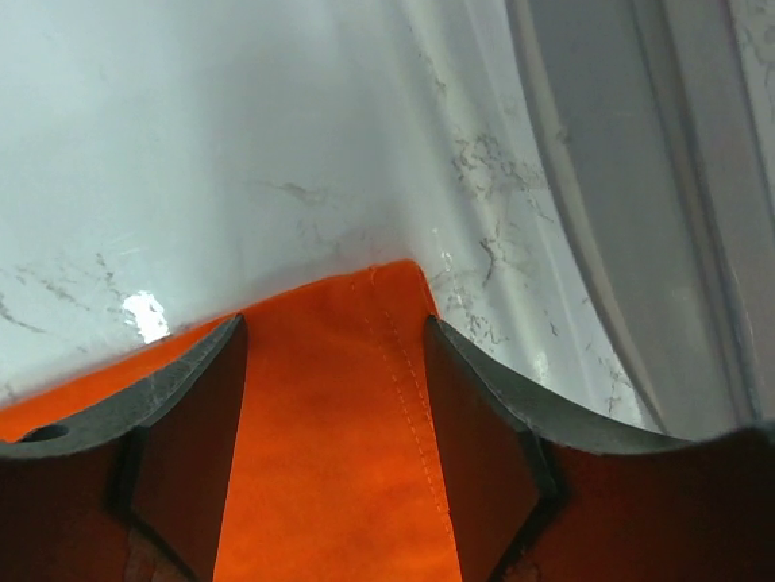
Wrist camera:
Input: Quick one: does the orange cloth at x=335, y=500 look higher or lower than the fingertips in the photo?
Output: lower
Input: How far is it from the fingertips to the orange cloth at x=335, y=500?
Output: 6.0 cm
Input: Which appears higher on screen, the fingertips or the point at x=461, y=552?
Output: the fingertips
